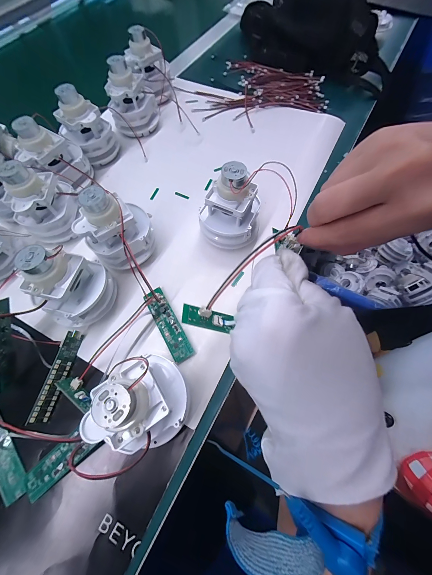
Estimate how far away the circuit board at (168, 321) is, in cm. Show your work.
Edges: (153, 290), (188, 358)
Real size ≈ 7.9 cm
Size in the image = √((188 − 153)² + (358 − 290)²) = 76 px
Focal length ≈ 230 px
Distance = focal length × real size ÷ size in the image = 230 × 7.9 ÷ 76 = 23.9 cm
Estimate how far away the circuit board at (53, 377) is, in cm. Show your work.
Edges: (77, 331), (36, 424)
Real size ≈ 9.7 cm
Size in the image = √((77 − 36)² + (424 − 331)²) = 102 px
Distance = focal length × real size ÷ size in the image = 230 × 9.7 ÷ 102 = 21.9 cm
